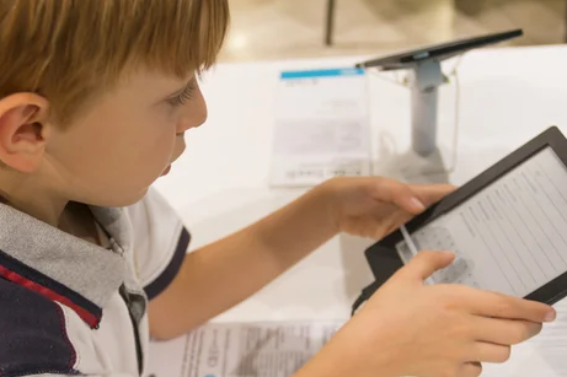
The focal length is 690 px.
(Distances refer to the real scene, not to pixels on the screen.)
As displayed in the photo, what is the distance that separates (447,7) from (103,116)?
183cm

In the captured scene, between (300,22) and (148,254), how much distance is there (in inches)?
60.7

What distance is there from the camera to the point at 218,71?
43.5 inches

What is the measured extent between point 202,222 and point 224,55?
1.26 meters

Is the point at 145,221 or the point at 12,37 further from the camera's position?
the point at 145,221

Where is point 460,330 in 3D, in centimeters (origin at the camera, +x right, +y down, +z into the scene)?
(15, 12, 59)

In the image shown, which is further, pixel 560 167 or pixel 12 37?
pixel 560 167

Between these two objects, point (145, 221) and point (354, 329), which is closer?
point (354, 329)

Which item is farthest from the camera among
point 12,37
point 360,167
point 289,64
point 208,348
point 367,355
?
point 289,64

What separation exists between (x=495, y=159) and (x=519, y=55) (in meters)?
0.24

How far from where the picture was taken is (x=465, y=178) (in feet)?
2.87

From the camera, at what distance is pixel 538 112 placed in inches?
37.3

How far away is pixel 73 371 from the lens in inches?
20.4

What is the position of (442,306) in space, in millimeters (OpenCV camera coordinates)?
(135, 101, 594)

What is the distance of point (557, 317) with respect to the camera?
712mm

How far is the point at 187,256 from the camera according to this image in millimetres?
816

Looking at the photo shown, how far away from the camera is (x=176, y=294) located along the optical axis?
77cm

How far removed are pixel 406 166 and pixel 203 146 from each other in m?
0.29

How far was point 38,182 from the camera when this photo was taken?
1.82 feet

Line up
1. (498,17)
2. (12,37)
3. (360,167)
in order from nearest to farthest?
(12,37) < (360,167) < (498,17)

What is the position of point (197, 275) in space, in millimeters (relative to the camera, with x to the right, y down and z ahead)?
(-98, 100, 794)

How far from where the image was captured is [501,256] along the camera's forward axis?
0.65 m

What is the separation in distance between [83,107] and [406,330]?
32cm
